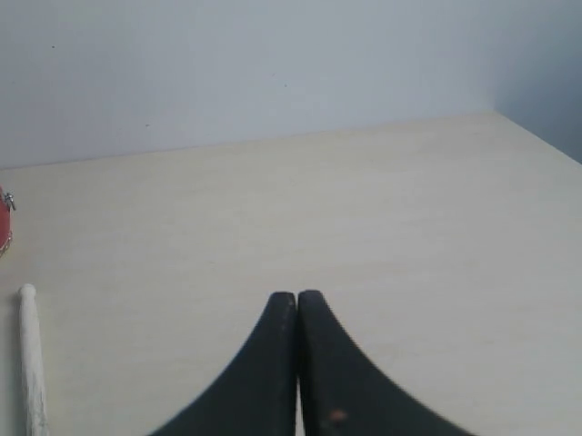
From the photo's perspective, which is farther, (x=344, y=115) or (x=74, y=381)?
(x=344, y=115)

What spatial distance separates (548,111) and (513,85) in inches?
3.46

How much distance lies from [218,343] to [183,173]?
30.8 cm

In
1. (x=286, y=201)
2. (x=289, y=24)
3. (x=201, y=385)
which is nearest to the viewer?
(x=201, y=385)

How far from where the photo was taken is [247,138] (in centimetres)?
68.7

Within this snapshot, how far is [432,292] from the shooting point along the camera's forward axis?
0.387 metres

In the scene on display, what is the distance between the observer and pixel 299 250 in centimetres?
44.7

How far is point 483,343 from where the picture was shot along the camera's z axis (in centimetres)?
33.8

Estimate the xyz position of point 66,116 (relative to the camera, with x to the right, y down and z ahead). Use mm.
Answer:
(-312, -117, 634)

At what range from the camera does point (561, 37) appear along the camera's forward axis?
26.42 inches

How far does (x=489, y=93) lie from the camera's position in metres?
0.705

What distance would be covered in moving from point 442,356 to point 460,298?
0.067 metres

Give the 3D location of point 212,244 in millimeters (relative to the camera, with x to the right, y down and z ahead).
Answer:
(-80, 46, 463)

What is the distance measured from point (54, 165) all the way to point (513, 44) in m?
0.693

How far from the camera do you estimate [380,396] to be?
0.070m

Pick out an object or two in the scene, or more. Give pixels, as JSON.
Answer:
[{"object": "drum", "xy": [4, 232]}]

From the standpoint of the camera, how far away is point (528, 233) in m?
0.450

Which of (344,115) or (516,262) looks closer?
(516,262)
